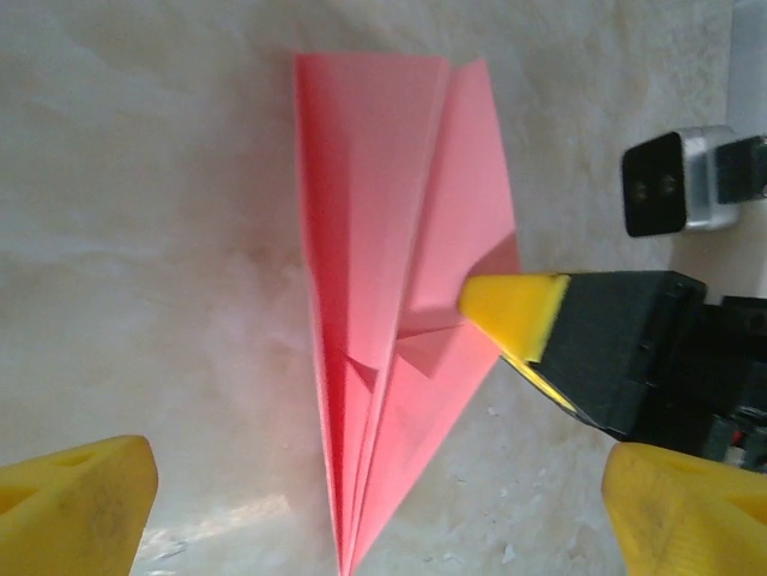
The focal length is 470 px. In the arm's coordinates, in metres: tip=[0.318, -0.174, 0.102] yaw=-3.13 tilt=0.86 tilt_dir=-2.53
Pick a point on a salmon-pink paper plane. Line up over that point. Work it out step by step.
Salmon-pink paper plane: at (403, 179)
Spot straight below the gripper: (195, 390)
Offset right in the picture ~ 0.064 m
Offset up in the picture ~ 0.075 m
Picture right, in the arm's axes = (cos(yaw), sin(yaw)) = (cos(-3.13), sin(-3.13)) = (-1.000, -0.012)
Picture up, in the arm's axes = (-sin(yaw), cos(yaw)) = (0.012, -1.000)
Move = offset right * picture right + offset up * picture up = 0.064 * (-1.000, -0.012) + 0.075 * (0.012, -1.000) = (-0.063, -0.076) m
Target = tip + move = (0.318, -0.174) + (-0.063, -0.076) = (0.255, -0.250) m
Distance to move = sqrt((-0.063)**2 + (-0.076)**2) = 0.099 m
Lined up before moving (within 0.02 m)? 0.099 >= 0.02, so no
